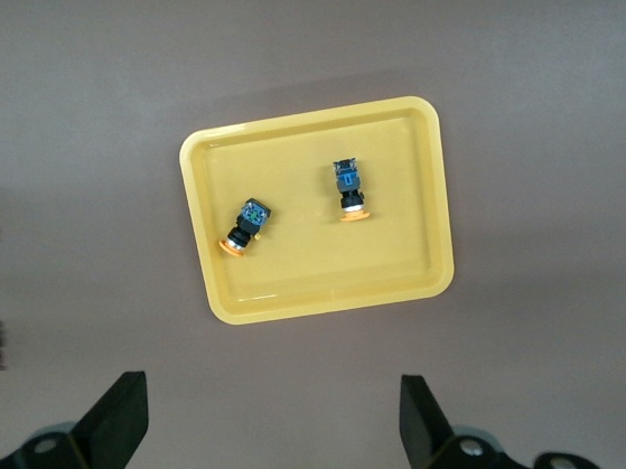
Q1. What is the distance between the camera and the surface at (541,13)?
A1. approx. 21.3 in

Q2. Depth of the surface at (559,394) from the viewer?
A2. approx. 25.1 in

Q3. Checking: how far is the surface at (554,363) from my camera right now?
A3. approx. 24.7 in

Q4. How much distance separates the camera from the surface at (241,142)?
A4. approx. 22.5 in

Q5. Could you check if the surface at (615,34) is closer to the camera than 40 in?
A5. yes

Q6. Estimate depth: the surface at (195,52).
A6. approx. 21.8 in

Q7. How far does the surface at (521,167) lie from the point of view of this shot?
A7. approx. 22.7 in

